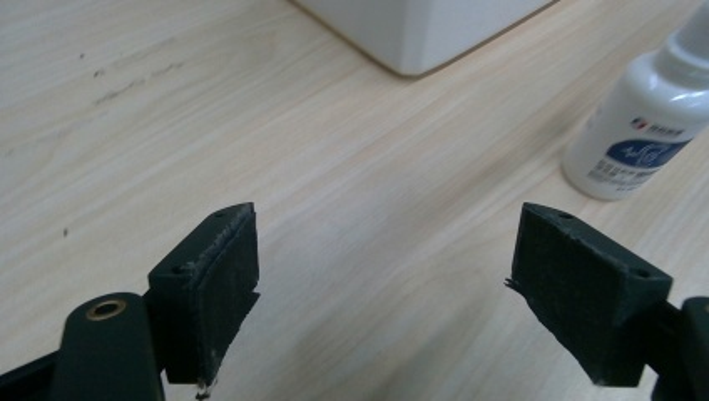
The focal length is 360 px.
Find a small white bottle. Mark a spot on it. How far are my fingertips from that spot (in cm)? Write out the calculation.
Where the fingertips would meet: at (385, 224), depth ≈ 11.4 cm
Small white bottle: at (651, 116), depth ≈ 11.5 cm
Forward = object depth − fingertip depth = 11.5 − 11.4 = 0.1 cm
Right of the fingertips ≈ 8.5 cm
Down from the fingertips ≈ -3.5 cm
Distance = √(forward² + right² + down²) = √(0.1² + 8.5² + (-3.5)²) = 9.2 cm
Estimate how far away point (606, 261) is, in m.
0.069
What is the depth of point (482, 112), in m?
0.182
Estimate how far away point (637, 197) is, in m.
0.154
